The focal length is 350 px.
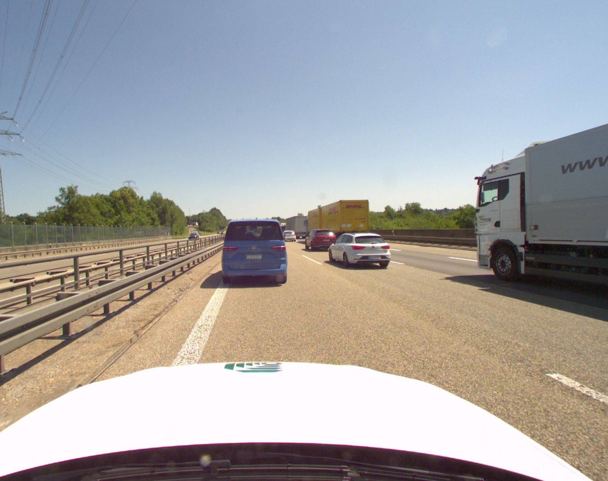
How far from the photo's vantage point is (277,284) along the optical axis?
993cm

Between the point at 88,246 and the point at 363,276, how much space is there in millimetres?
45849

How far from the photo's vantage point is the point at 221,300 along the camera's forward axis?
25.0ft

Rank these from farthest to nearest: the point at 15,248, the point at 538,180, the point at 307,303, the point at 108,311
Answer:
the point at 15,248, the point at 538,180, the point at 307,303, the point at 108,311

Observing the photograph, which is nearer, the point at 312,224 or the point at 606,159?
the point at 606,159

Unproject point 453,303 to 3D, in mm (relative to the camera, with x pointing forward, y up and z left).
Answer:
(7835, -1252, -2941)

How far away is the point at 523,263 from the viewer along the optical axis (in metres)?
10.6

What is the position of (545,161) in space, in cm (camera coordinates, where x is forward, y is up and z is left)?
(995, 200, -594)

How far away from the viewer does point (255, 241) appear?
9617 mm

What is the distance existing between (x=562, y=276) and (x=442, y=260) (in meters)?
8.82

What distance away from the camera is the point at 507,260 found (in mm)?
11228

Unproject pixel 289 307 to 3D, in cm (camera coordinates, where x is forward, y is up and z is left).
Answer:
(713, -131, 35)

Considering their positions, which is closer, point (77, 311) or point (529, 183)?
point (77, 311)

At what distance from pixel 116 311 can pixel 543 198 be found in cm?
1035

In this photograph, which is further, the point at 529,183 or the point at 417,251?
the point at 417,251

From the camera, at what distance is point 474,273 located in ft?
42.9

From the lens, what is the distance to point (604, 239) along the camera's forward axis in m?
8.42

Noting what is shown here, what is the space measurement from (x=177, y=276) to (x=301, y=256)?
10627 millimetres

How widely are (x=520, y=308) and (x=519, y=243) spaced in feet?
12.9

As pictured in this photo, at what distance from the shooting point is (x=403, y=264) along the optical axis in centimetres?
1629

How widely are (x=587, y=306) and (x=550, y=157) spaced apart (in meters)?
3.86

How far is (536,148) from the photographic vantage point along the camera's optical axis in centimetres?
1006

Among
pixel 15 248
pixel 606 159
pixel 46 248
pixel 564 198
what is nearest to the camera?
pixel 606 159
